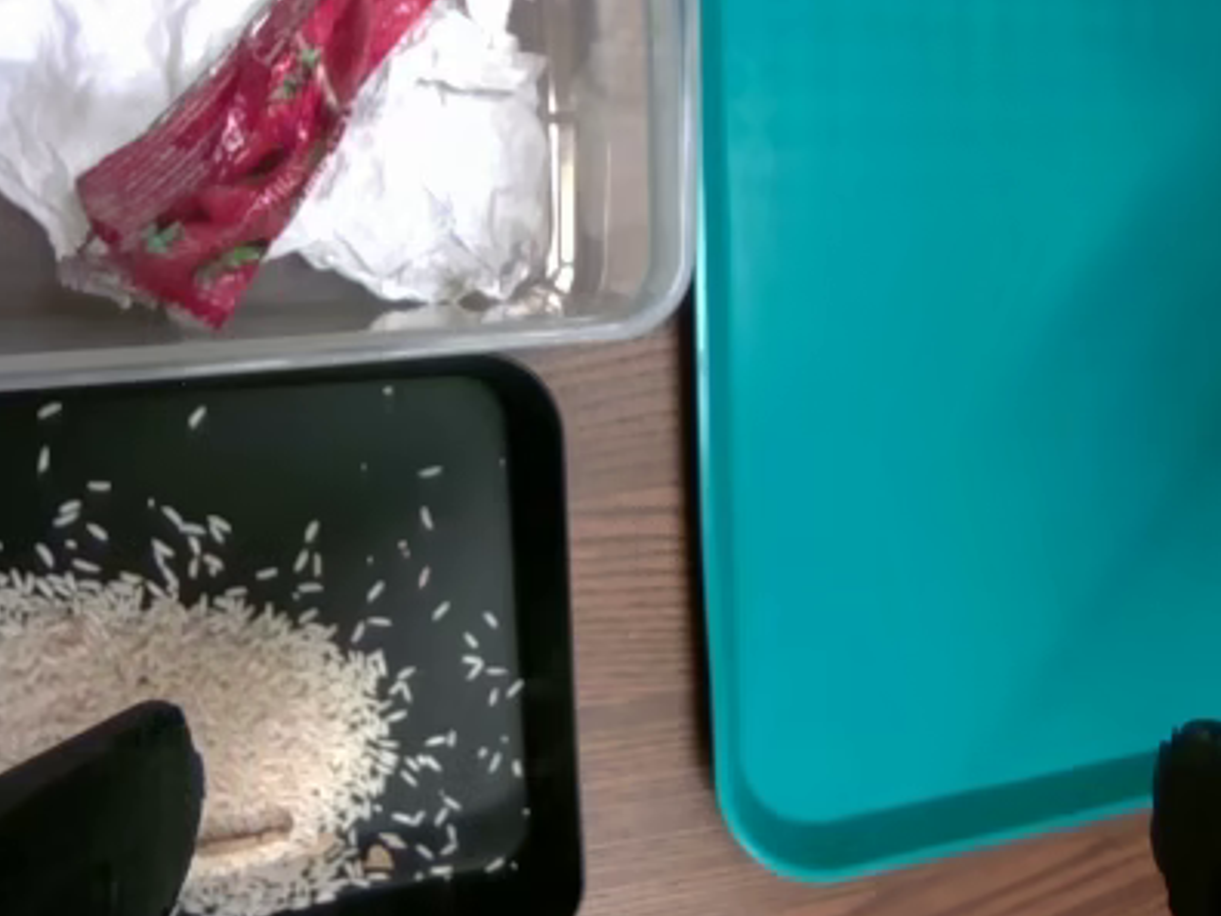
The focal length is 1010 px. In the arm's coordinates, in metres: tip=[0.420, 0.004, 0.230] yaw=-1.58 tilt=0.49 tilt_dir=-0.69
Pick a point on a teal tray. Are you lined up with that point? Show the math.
Teal tray: pixel (1052, 41)
Going straight down, the gripper lands at: (444, 451)
Offset right in the image: about 0.224 m
Offset up in the image: about 0.148 m
Image right, in the arm's axes = (cos(yaw), sin(yaw)) = (cos(-1.58), sin(-1.58)) = (-0.009, -1.000)
Image up, in the arm's axes = (-sin(yaw), cos(yaw)) = (1.000, -0.009)
Move = offset right * image right + offset up * image up = 0.224 * (-0.009, -1.000) + 0.148 * (1.000, -0.009) = (0.146, -0.225) m
Goal = tip + move = (0.420, 0.004) + (0.146, -0.225) = (0.566, -0.221) m
Length of the move = sqrt(0.146^2 + (-0.225)^2) = 0.268 m
Lined up (within 0.02 m)? 0.268 >= 0.02, so no
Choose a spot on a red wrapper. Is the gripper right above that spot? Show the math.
Red wrapper: pixel (195, 195)
Going straight down, the gripper lands at: (444, 451)
Offset right in the image: about -0.063 m
Offset up in the image: about 0.071 m
Image right, in the arm's axes = (cos(yaw), sin(yaw)) = (cos(-1.58), sin(-1.58)) = (-0.009, -1.000)
Image up, in the arm's axes = (-sin(yaw), cos(yaw)) = (1.000, -0.009)
Move = offset right * image right + offset up * image up = -0.063 * (-0.009, -1.000) + 0.071 * (1.000, -0.009) = (0.072, 0.062) m
Goal = tip + move = (0.420, 0.004) + (0.072, 0.062) = (0.492, 0.066) m
Length of the move = sqrt(0.072^2 + 0.062^2) = 0.095 m
Lined up (within 0.02 m)? 0.095 >= 0.02, so no
